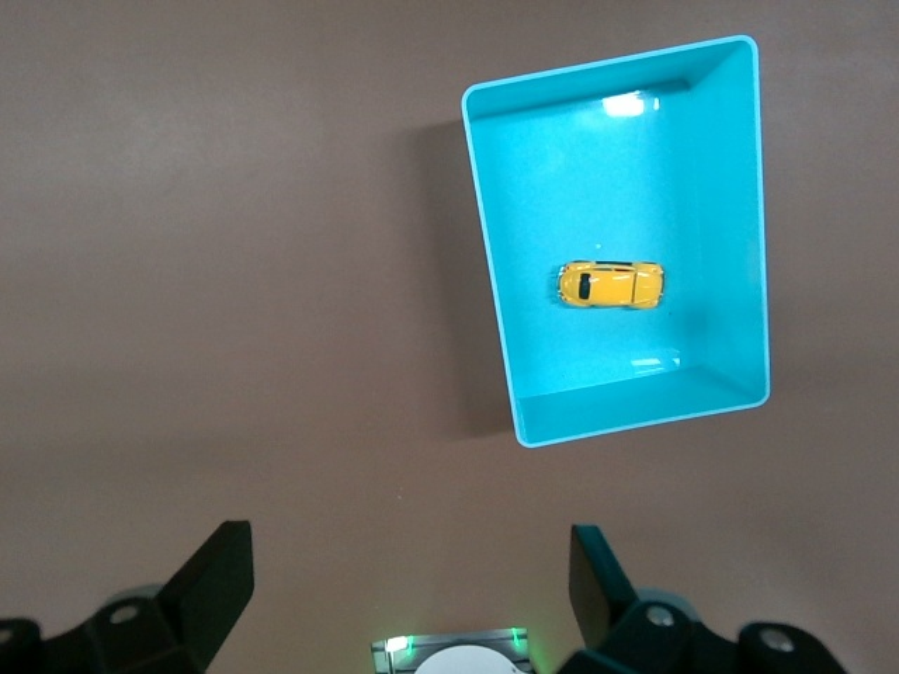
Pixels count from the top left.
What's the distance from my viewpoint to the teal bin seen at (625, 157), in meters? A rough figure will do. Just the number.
0.55
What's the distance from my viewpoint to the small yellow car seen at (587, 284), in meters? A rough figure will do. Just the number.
0.55
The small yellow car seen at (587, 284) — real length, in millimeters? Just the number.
106
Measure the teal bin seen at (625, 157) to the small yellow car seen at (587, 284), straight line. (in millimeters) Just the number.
136
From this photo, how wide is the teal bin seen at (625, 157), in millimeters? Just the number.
257
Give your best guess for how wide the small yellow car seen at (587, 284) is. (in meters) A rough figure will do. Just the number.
0.04
